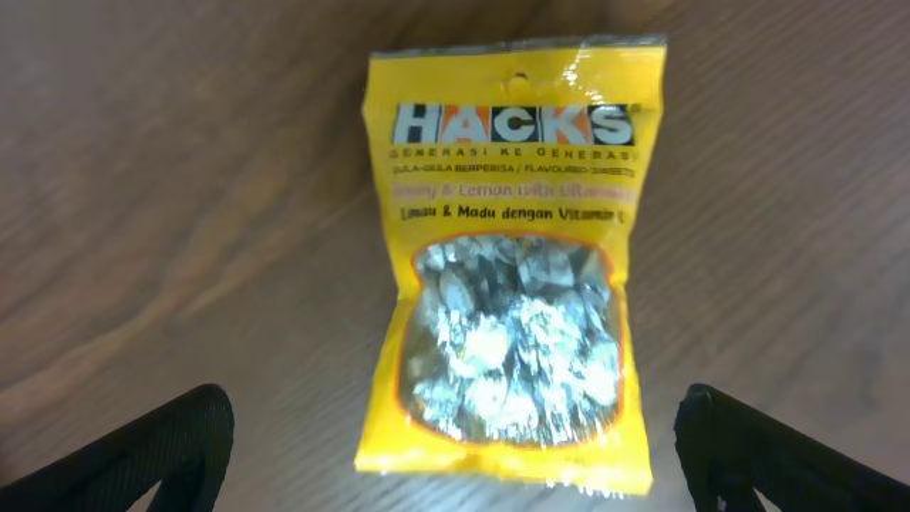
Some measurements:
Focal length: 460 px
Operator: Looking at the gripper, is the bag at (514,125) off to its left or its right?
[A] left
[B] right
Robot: B
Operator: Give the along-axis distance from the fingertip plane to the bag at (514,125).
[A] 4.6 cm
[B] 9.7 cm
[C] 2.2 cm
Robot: B
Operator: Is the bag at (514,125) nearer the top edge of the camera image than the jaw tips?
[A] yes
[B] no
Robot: A
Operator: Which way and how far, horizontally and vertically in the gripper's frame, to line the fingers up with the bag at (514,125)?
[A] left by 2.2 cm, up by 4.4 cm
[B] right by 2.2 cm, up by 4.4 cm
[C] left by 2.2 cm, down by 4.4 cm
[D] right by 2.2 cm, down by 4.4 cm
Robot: B
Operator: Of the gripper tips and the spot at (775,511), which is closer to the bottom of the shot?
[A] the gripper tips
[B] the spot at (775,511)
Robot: B
